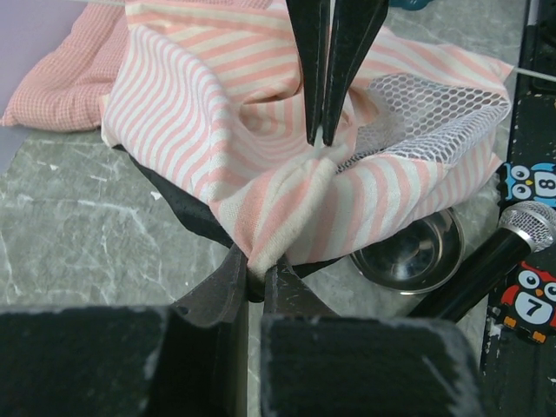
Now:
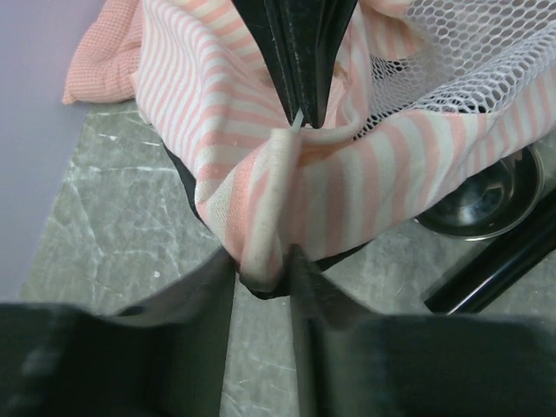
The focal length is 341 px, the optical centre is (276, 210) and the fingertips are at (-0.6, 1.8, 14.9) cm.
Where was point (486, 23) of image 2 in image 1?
[431, 102]
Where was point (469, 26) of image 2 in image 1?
[418, 103]
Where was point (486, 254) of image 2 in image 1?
[420, 307]
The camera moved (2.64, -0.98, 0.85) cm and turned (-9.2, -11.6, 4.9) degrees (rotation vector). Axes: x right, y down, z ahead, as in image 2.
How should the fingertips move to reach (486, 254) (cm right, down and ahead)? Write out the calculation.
Match in image 1: (420, 307)
Lens distortion: small
Without the rotation = (420, 307) rotated by (9.2, 11.6, -4.9) degrees = (510, 241)
Parallax in x = 510 - 486 = 24 px
Pixels from centre = 510 - 276 = 234 px
Depth = (focal length * move right - pixels from centre * move ahead) / parallax = (341 * 2.64 - 234 * 0.85) / 24 = (900.24 - 198.9) / 24 = 701.34 / 24 = 29.2 cm
Right of the camera = (x - centre x) * depth / focal length = (486 - 276) * 29.2 / 341 = 18.0 cm
Down from the camera = (y - centre y) * depth / focal length = (254 - 210) * 29.2 / 341 = 3.8 cm
Offset = (right, down, depth) - fingertips = (18.0, 3.8, 29.2) - (-0.6, 1.8, 14.9) = (18.6, 2.0, 14.3) cm
Between the fingers? no
